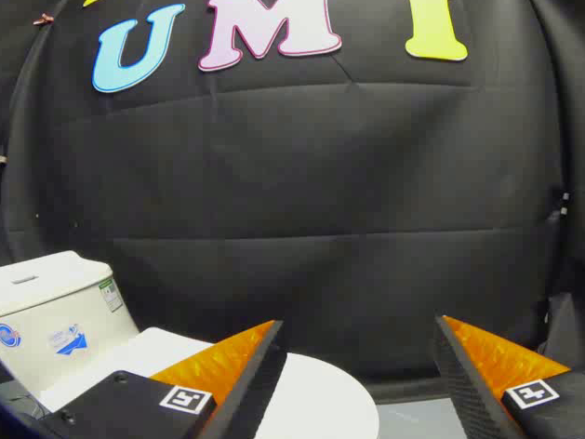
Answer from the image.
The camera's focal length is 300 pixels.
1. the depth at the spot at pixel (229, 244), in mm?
The z-distance from the camera to the spot at pixel (229, 244) is 709 mm.
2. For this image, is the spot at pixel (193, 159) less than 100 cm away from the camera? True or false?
True.
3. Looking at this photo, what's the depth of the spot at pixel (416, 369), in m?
The spot at pixel (416, 369) sits 0.709 m from the camera.
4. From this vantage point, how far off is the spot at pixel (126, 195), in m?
The spot at pixel (126, 195) lies at roughly 0.732 m from the camera.
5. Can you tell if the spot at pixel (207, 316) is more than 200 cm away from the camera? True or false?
False.
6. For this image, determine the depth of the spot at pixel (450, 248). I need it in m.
From where the picture was taken, the spot at pixel (450, 248) is about 0.640 m away.
